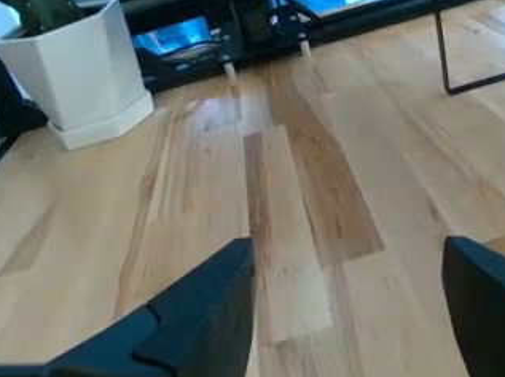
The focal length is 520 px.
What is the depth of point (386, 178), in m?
0.400
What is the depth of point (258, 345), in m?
0.289
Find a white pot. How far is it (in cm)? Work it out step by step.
Location: (72, 66)
Endpoints: (58, 29), (96, 140)
Apparent span = sqrt((96 - 58)^2 + (140 - 29)^2) = 117 px
True span ≈ 13.3 cm
Depth = focal length * true span / apparent span = 520 * 13.3 / 117 = 59.1 cm
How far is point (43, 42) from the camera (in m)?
0.537
